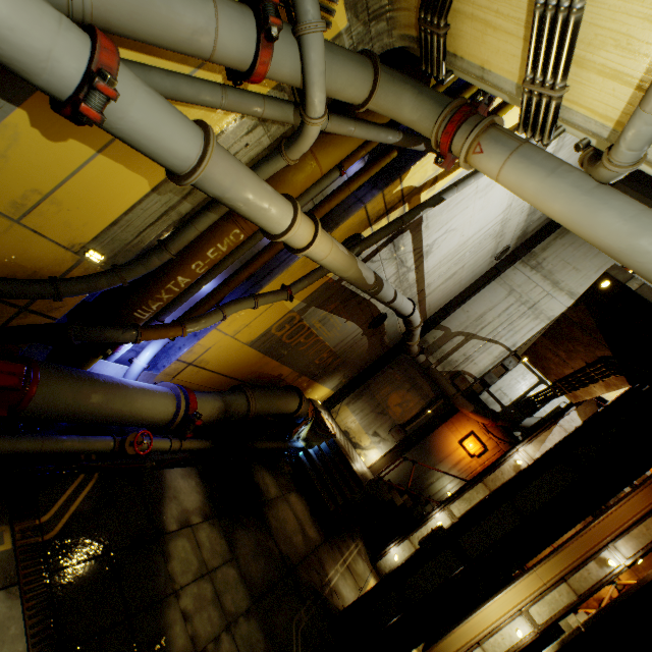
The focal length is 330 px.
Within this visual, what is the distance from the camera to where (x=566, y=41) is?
9.00 ft

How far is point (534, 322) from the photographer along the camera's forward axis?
13.9 m

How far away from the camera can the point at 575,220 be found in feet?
11.1

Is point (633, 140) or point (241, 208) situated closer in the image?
point (633, 140)

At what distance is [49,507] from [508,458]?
11.4 meters

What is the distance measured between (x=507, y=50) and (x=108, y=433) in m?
7.37

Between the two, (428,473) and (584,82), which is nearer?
(584,82)

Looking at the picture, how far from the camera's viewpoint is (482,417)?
12.8 metres

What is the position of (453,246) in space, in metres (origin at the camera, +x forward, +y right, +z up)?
(10.83, 4.25, 2.66)

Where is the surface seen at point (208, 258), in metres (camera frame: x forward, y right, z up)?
(5.10, -1.84, 1.06)

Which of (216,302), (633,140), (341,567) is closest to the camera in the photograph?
(633,140)

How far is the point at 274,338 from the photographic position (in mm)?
8570

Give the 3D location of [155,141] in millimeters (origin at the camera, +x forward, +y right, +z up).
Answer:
(2707, -1417, 1535)

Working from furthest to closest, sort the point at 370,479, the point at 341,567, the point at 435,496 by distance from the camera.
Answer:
the point at 435,496 > the point at 370,479 > the point at 341,567

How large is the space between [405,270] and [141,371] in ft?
24.9

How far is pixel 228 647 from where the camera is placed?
455 cm

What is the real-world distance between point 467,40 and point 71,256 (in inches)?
213

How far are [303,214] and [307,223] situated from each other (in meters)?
0.13

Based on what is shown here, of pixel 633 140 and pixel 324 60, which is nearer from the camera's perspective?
pixel 633 140

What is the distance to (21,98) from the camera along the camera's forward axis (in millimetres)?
2951

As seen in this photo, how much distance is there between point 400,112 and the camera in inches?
171

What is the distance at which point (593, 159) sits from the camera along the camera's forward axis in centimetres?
339

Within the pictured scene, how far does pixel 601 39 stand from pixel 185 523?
25.4 ft
